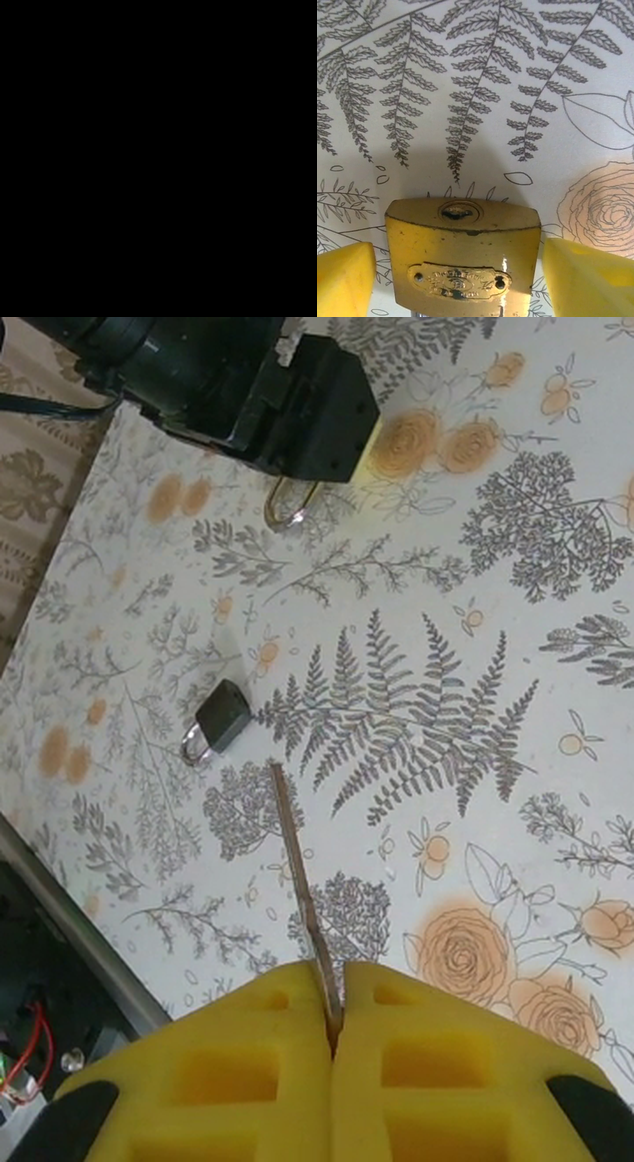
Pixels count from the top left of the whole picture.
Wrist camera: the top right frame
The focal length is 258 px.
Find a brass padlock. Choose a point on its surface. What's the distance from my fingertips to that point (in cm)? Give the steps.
Where the fingertips would meet: pixel (458, 253), depth ≈ 9.4 cm
Brass padlock: pixel (463, 257), depth ≈ 7.7 cm
Forward = object depth - fingertip depth = 7.7 - 9.4 = -1.7 cm
Right of the fingertips ≈ 0.1 cm
Down from the fingertips ≈ -0.5 cm
Total distance = √(forward² + right² + down²) = √((-1.7)² + 0.1² + (-0.5)²) = 1.8 cm
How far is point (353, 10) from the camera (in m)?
0.071
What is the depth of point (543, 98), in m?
0.073
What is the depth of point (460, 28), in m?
0.070
